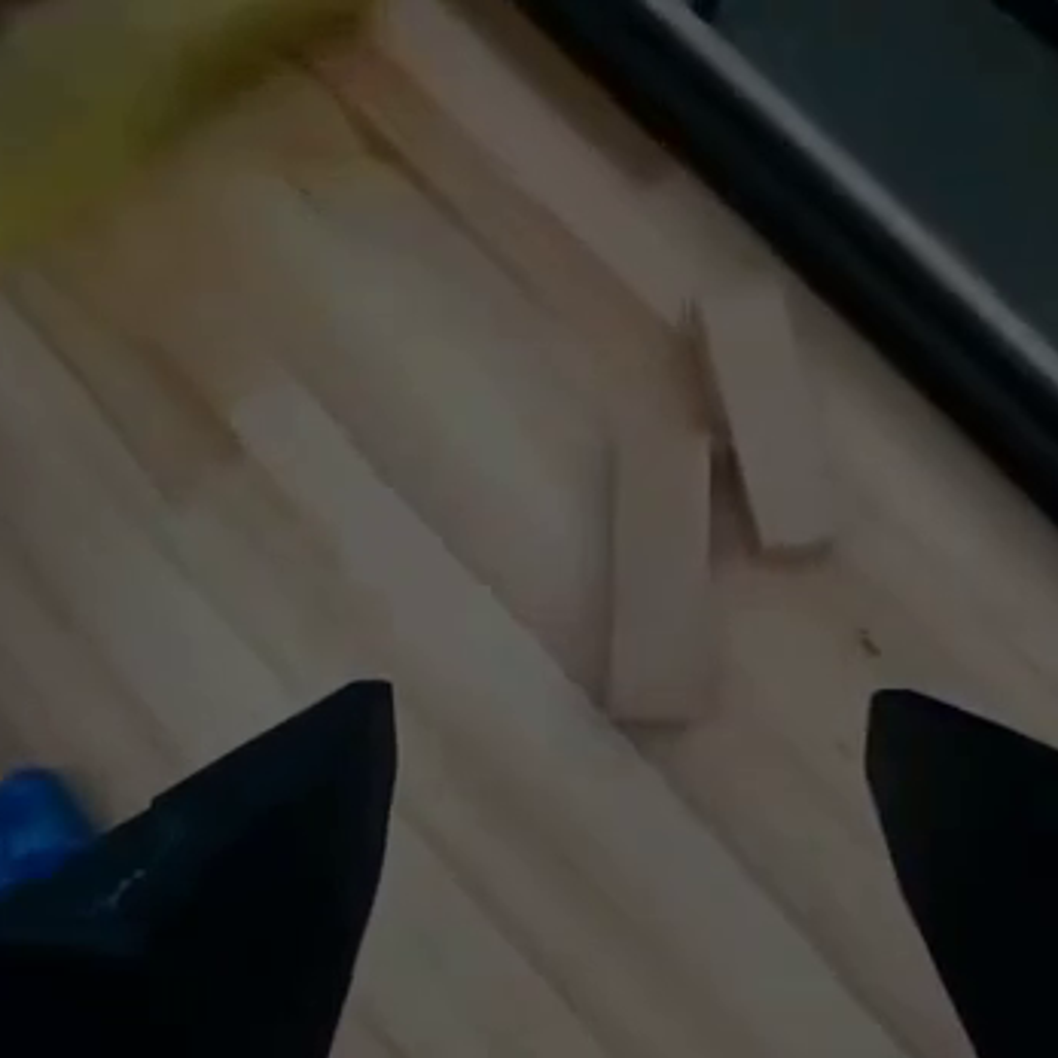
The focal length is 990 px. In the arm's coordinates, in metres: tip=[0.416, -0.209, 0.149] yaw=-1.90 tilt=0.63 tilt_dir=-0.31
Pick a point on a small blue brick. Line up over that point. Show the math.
Small blue brick: at (13, 833)
Going straight down, the gripper lands at: (594, 781)
Error right in the image ≈ -0.138 m
Error up in the image ≈ -0.013 m
Image right, in the arm's axes = (cos(yaw), sin(yaw)) = (cos(-1.90), sin(-1.90)) = (-0.323, -0.946)
Image up, in the arm's axes = (-sin(yaw), cos(yaw)) = (0.946, -0.323)
Move = error right × image right + error up × image up = -0.138 × (-0.323, -0.946) + (-0.013) × (0.946, -0.323) = (0.032, 0.135) m
Target = tip + move = (0.416, -0.209) + (0.032, 0.135) = (0.448, -0.074) m
Distance to move = √(0.032² + 0.135²) = 0.139 m
Lined up already (within 0.02 m)? 0.139 ≥ 0.02, so no
